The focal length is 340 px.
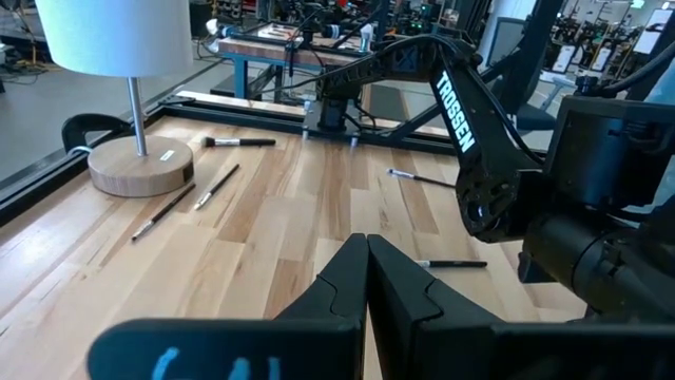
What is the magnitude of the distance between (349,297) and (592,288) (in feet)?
0.672

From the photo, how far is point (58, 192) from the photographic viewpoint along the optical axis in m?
0.456

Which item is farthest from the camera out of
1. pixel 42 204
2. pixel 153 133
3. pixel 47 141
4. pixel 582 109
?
pixel 47 141

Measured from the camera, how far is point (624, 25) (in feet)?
12.736

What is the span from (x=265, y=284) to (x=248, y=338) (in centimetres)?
35.9

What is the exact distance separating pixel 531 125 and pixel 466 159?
8.488 ft

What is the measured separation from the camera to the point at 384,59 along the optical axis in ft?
1.428

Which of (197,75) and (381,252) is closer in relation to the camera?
(381,252)

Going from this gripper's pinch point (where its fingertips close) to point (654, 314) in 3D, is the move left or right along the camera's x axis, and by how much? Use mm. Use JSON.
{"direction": "right", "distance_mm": 146}

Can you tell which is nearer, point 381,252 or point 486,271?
point 381,252

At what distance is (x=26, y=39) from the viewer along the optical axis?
11.008 ft

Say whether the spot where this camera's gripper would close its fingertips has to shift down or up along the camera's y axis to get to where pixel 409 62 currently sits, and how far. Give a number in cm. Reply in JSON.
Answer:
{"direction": "up", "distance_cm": 17.4}

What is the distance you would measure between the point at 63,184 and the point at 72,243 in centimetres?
13.8

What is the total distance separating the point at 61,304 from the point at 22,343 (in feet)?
0.133

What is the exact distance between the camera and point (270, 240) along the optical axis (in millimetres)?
439

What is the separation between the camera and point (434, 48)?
0.382 meters

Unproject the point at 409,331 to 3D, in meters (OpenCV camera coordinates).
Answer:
(0.013, 0.026, 0.064)

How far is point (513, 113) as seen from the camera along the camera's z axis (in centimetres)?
71.7

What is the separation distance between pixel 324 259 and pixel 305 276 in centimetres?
3.7

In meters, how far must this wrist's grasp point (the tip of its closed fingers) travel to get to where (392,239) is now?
0.377

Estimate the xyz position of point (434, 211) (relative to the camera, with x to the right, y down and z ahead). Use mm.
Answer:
(152, 31, 556)

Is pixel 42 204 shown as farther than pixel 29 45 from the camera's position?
No

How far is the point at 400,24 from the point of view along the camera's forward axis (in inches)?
70.07

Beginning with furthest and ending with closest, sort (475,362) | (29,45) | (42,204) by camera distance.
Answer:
(29,45) → (42,204) → (475,362)

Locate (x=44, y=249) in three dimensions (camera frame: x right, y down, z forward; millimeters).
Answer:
(-322, 62, 368)

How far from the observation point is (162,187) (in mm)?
483

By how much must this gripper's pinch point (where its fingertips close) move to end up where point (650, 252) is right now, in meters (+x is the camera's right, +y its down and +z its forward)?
(0.157, 0.013, 0.073)
